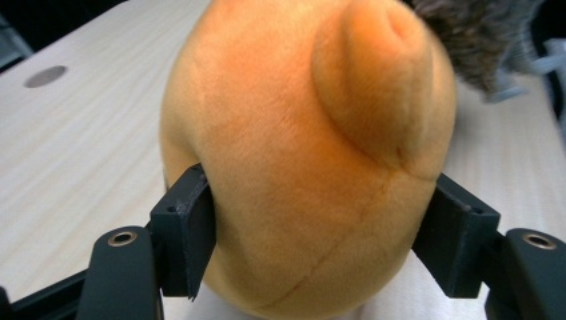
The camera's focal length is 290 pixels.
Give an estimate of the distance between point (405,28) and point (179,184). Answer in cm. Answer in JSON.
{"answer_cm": 6.5}
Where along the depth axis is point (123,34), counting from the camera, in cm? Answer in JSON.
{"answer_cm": 41.6}
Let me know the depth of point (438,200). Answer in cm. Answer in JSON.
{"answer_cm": 7.8}
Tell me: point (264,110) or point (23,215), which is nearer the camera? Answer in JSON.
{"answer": "point (264,110)"}
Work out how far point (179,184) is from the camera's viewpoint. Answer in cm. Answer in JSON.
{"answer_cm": 7.7}
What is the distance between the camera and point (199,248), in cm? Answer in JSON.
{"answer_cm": 7.4}
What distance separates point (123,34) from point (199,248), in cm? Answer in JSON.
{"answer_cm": 45.1}
